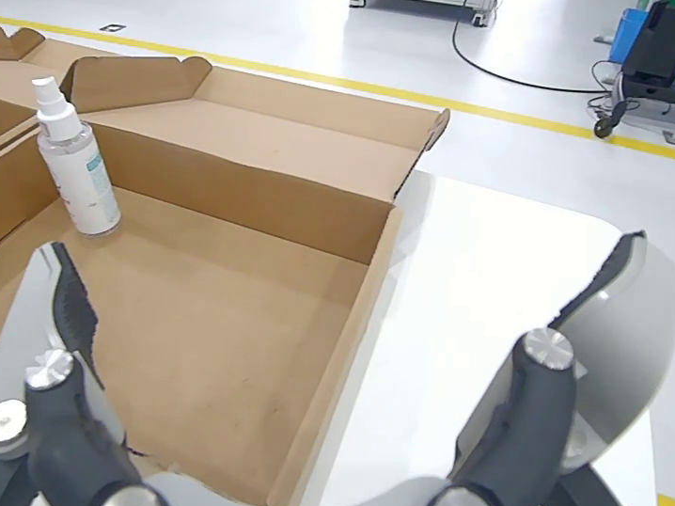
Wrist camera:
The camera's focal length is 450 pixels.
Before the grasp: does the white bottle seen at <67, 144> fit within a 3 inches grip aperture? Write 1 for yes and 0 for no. 1
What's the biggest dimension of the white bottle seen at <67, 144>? Around 5.2 inches long.
